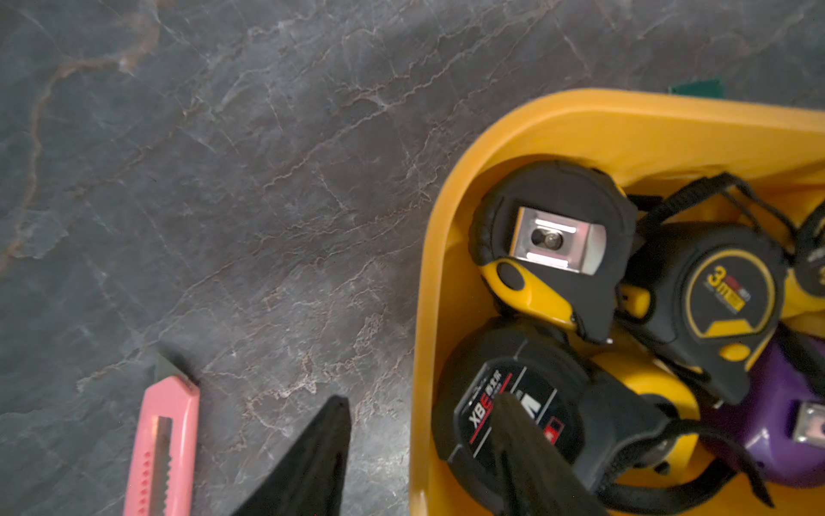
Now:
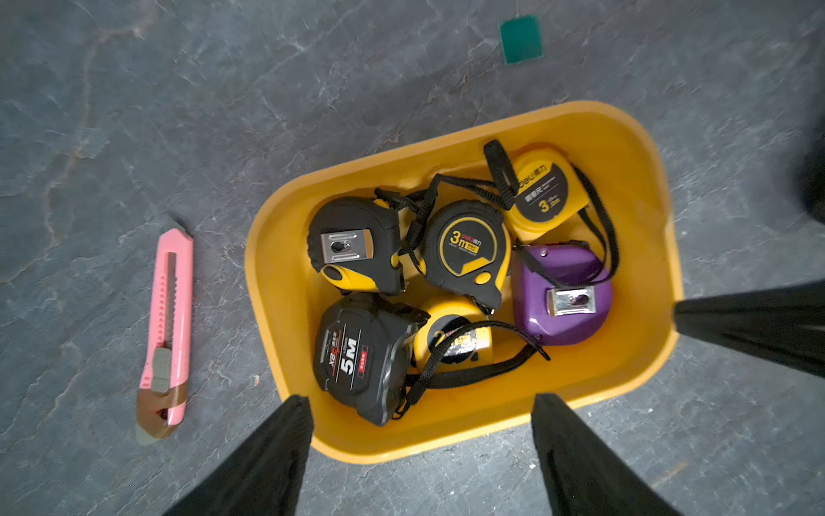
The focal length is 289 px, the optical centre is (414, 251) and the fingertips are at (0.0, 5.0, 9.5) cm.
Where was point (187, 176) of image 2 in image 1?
[194, 290]
